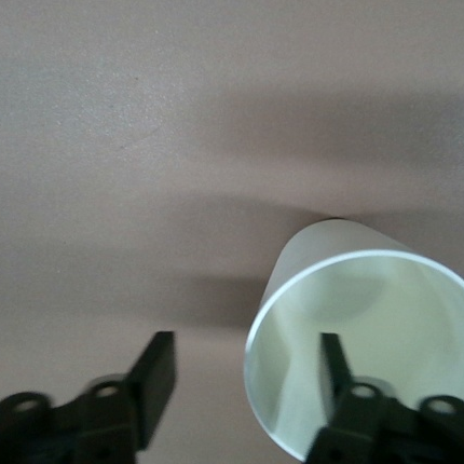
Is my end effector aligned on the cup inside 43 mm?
No
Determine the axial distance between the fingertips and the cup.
9 mm
